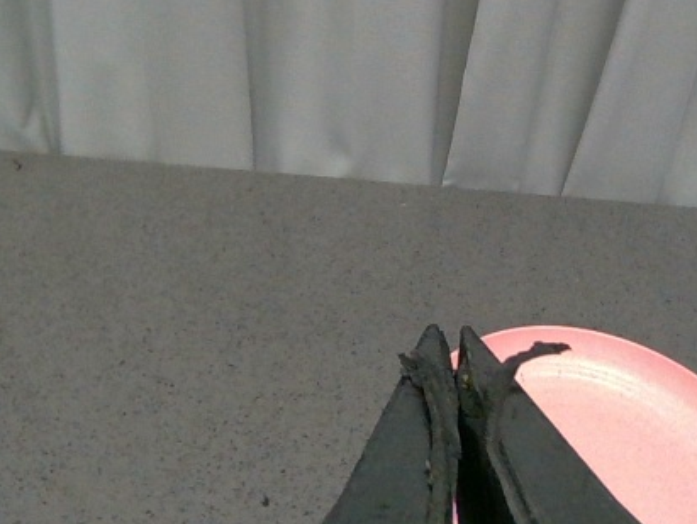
- What's the camera's distance to the plate located at (x=667, y=460)? Measure in m. Roughly is fine.
- 0.43m
- What's the camera's distance to the spot at pixel (x=63, y=285)? Measure in m. Roughly is fine.
- 0.56m
- What's the camera's distance to the spot at pixel (x=153, y=299)? Measure in m. Roughly is fine.
- 0.55m
- What's the camera's distance to the spot at pixel (x=228, y=326)? Measure in m. Roughly is fine.
- 0.53m
- What's the camera's distance to the spot at pixel (x=482, y=263)? Measure in m. Roughly is fine.
- 0.60m
- What's the camera's distance to the spot at pixel (x=628, y=207)? Measure in m. Roughly is fine.
- 0.70m
- Determine whether the spot at pixel (x=535, y=479) is positioned at a distance of less than 0.1m from the camera.
- yes
- Can you estimate how far the plate located at (x=667, y=460) is from the spot at pixel (x=535, y=479)? Measure in m. Roughly is fine.
- 0.42m
